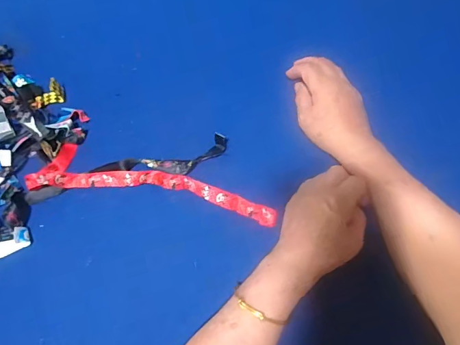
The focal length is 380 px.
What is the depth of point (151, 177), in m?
0.47
